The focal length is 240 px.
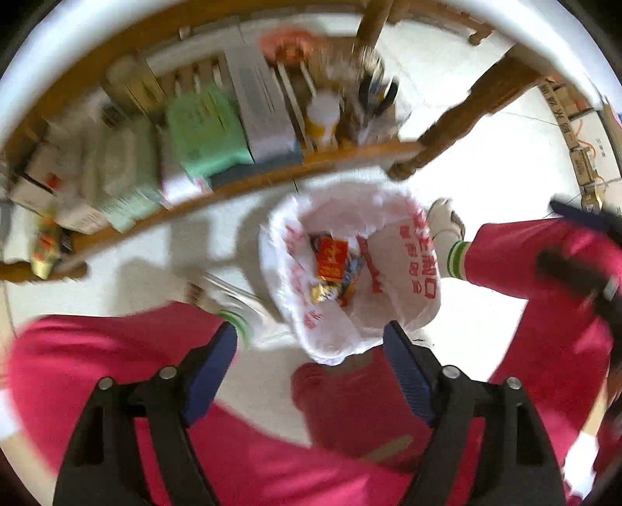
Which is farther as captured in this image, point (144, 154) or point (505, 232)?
point (505, 232)

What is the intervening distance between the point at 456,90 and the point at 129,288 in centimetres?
126.1

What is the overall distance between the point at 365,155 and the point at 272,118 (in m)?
0.17

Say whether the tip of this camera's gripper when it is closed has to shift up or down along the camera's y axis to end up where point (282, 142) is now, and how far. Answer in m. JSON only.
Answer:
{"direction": "up", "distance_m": 0.206}

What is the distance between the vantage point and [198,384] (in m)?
0.07

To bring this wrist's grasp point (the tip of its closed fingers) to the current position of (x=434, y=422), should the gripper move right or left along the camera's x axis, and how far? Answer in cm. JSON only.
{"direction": "right", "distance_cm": 4.1}

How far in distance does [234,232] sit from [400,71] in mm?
756

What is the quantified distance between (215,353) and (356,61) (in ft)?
1.70

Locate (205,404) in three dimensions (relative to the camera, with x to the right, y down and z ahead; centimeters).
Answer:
(-4.1, 5.6, 7.5)

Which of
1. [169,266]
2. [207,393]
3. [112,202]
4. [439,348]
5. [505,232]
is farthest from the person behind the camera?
[439,348]

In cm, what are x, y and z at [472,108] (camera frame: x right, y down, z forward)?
(24.5, -23.1, 24.0)

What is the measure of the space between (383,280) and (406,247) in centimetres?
11.4

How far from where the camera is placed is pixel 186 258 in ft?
1.67

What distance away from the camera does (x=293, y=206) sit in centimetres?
30.5

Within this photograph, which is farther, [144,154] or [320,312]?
[320,312]

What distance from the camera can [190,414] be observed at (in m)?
0.06

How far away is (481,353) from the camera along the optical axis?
58.4cm

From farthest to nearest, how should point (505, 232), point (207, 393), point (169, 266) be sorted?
point (169, 266) > point (505, 232) > point (207, 393)

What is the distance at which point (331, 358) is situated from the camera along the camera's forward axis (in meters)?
0.31

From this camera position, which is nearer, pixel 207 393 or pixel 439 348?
pixel 207 393

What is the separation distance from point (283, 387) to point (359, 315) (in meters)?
0.30

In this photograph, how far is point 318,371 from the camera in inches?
18.62

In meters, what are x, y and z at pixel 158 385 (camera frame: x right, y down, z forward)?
(-0.054, 0.044, 0.064)

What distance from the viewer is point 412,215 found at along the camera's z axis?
1.095ft

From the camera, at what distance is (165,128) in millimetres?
310

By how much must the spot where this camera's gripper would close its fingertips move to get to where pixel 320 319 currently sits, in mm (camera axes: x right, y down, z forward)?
(20, 62, 260)

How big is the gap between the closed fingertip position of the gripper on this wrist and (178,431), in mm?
92
